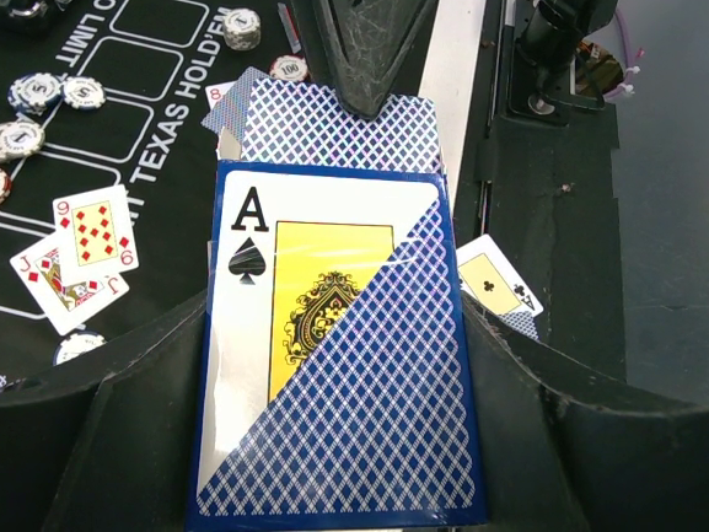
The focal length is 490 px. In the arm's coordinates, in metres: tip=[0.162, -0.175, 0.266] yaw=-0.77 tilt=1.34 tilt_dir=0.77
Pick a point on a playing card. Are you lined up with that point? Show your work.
Playing card: at (91, 219)
Going straight down, the gripper lands at: (341, 298)
Offset right in the image ≈ -0.213 m
Offset up in the image ≈ 0.154 m
Image right, in the arm's axes = (cos(yaw), sin(yaw)) = (cos(-0.77), sin(-0.77)) = (0.718, -0.696)
Image up, in the arm's axes = (-sin(yaw), cos(yaw)) = (0.696, 0.718)
Move = offset right * image right + offset up * image up = -0.213 * (0.718, -0.696) + 0.154 * (0.696, 0.718) = (-0.046, 0.259) m
New position = tip + move = (0.162, -0.175) + (-0.046, 0.259) = (0.116, 0.084) m
Distance to move = sqrt((-0.046)^2 + 0.259^2) = 0.263 m
Lined up (within 0.02 m)? 0.263 >= 0.02, so no
